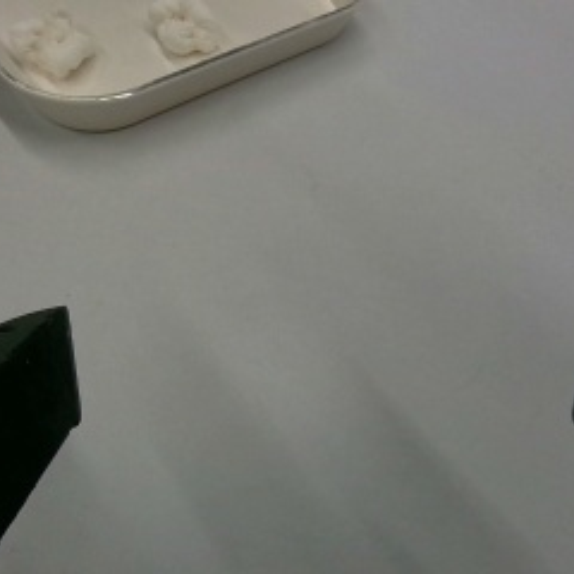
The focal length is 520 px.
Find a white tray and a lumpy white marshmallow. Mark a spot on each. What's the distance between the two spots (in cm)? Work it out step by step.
White tray: pixel (137, 89), depth ~ 15.9 cm
Lumpy white marshmallow: pixel (180, 32), depth ~ 18.9 cm
Difference across the image ~ 3.3 cm
Depth difference = 18.9 - 15.9 = 3.0 cm
Straight-line distance = sqrt(difference across the image**2 + depth difference**2) = sqrt(3.3**2 + 3.0**2) = 4.5 cm
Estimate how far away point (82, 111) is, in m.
0.16
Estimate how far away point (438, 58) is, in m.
0.22
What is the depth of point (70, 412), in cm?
8.7
